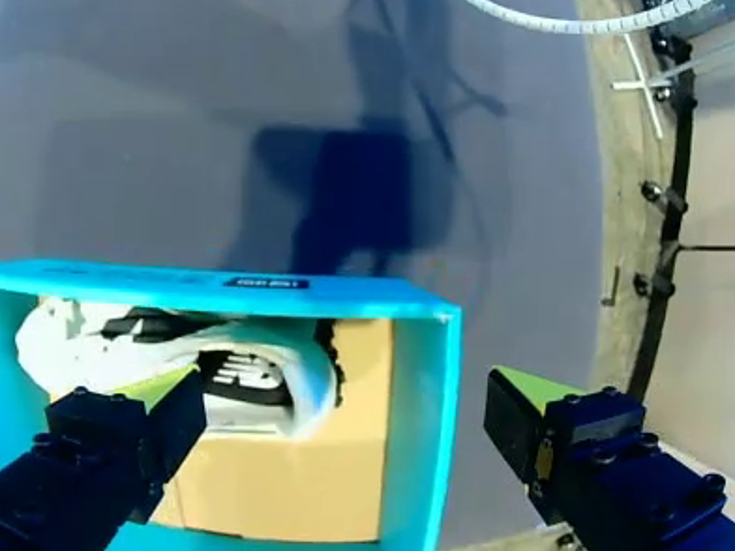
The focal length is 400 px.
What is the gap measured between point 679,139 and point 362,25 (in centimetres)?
172.4

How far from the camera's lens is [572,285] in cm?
38.2

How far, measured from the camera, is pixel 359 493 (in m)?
0.363

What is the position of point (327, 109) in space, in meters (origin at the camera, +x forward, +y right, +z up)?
(0.330, -0.035, 0.147)

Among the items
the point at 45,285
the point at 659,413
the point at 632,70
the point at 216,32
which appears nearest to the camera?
the point at 45,285

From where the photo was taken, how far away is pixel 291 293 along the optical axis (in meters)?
0.227

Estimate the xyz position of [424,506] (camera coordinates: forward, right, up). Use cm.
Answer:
(24.1, 4.1, -16.2)

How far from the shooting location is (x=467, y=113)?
0.349 meters

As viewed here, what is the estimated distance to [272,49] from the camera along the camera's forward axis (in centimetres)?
31.7

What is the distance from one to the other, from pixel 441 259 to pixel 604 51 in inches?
59.91

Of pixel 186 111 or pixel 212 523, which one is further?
pixel 212 523

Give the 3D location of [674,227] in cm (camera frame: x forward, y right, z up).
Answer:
(125.1, 124.8, 14.2)

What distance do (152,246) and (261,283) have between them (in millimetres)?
144

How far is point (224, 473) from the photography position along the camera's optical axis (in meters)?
0.341

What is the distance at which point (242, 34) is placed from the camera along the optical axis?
0.311m

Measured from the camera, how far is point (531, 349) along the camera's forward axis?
1.248 ft

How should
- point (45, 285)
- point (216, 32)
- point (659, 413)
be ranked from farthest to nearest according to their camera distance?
point (659, 413)
point (216, 32)
point (45, 285)

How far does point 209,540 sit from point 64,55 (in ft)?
1.791

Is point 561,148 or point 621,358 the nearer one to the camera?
point 561,148

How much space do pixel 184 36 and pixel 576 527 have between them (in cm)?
42.9

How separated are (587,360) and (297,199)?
1.171ft

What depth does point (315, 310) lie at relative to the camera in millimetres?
205

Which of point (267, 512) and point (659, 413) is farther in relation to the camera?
point (659, 413)
